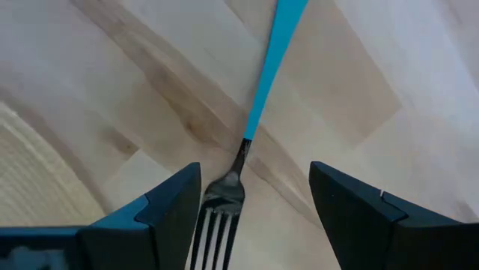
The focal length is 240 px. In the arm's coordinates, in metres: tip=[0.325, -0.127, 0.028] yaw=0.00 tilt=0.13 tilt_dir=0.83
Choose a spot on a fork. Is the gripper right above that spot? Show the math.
Fork: pixel (225, 196)
Spot straight below the gripper: (250, 146)
Gap right in the picture ≈ -0.015 m
Gap up in the picture ≈ -0.032 m
Picture right, in the arm's axes = (cos(yaw), sin(yaw)) = (cos(0.00), sin(0.00)) = (1.000, 0.000)
Picture up, in the arm's axes = (-sin(yaw), cos(yaw)) = (0.000, 1.000)
Move = gap right × picture right + gap up × picture up = -0.015 × (1.000, 0.000) + (-0.032) × (0.000, 1.000) = (-0.015, -0.032) m
New position = tip + move = (0.325, -0.127) + (-0.015, -0.032) = (0.310, -0.159) m
Length of the move = √((-0.015)² + (-0.032)²) = 0.035 m
Lined up (within 0.02 m)? 0.035 ≥ 0.02, so no
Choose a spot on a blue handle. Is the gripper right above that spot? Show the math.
Blue handle: pixel (271, 63)
Spot straight below the gripper: (250, 146)
Gap right in the picture ≈ 0.011 m
Gap up in the picture ≈ 0.048 m
Picture right, in the arm's axes = (cos(yaw), sin(yaw)) = (cos(0.00), sin(0.00)) = (1.000, 0.000)
Picture up, in the arm's axes = (-sin(yaw), cos(yaw)) = (0.000, 1.000)
Move = gap right × picture right + gap up × picture up = 0.011 × (1.000, 0.000) + 0.048 × (0.000, 1.000) = (0.011, 0.048) m
New position = tip + move = (0.325, -0.127) + (0.011, 0.048) = (0.336, -0.079) m
Length of the move = √(0.011² + 0.048²) = 0.049 m
Lined up (within 0.02 m)? 0.049 ≥ 0.02, so no
